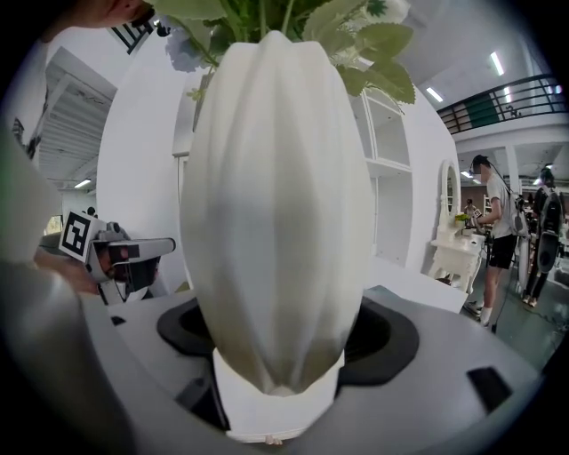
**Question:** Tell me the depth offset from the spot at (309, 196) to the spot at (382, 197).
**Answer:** About 26.8in further away.

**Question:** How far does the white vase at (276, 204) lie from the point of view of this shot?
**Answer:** Roughly 2.9in.

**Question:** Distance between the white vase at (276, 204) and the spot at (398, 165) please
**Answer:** Around 30.2in.

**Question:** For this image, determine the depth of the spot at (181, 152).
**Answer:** Roughly 12.6in from the viewpoint.

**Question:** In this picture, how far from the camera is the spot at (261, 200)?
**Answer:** Approximately 2.9in.

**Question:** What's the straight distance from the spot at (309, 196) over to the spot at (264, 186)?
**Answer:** Approximately 1.0in.

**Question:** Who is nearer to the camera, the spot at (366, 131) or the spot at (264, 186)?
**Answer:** The spot at (264, 186).

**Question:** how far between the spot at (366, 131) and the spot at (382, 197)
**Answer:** Roughly 18.2in in a straight line.

